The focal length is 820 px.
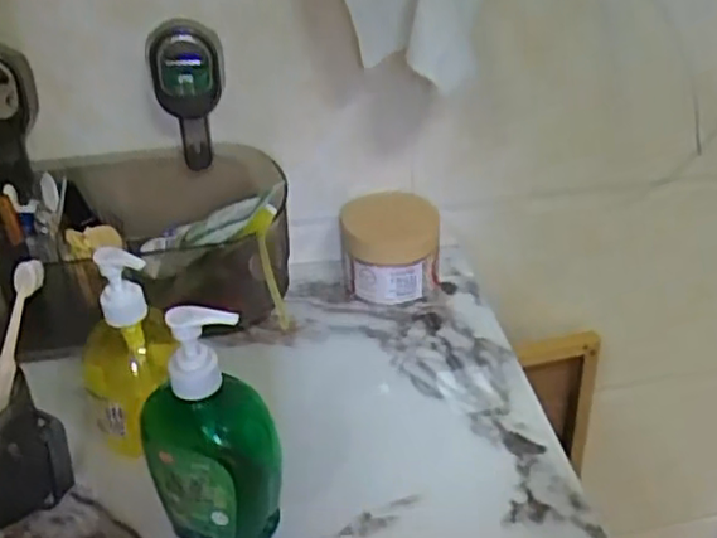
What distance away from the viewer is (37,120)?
30.01 inches

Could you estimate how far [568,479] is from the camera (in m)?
0.612

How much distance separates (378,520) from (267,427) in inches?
4.27

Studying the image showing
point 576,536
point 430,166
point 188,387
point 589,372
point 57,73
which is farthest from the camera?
point 589,372

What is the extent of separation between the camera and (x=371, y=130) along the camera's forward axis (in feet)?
2.664

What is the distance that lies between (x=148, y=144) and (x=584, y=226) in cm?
47.2

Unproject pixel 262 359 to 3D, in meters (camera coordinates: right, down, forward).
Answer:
(-0.087, 0.082, 0.753)

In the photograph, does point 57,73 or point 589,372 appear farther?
point 589,372

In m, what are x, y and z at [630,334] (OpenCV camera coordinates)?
(0.340, 0.082, 1.013)

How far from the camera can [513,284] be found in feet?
3.109

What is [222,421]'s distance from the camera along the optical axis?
52.9 centimetres

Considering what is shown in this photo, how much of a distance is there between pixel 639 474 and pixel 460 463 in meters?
0.647

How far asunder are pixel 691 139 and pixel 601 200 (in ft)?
0.363

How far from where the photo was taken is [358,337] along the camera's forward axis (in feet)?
2.543

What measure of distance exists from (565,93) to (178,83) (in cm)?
37.4

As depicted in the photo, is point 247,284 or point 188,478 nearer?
point 188,478

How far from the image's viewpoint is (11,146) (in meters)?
0.761

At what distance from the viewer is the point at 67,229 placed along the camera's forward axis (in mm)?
767

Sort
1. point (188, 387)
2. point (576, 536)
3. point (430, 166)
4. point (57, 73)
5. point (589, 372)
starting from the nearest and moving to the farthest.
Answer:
point (188, 387) < point (576, 536) < point (57, 73) < point (430, 166) < point (589, 372)

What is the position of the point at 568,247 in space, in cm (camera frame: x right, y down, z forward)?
(24.0, -2.4, 92.4)

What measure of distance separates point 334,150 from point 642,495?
0.749 m

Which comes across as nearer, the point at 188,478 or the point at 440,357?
the point at 188,478

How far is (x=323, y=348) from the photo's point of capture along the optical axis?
0.755 m
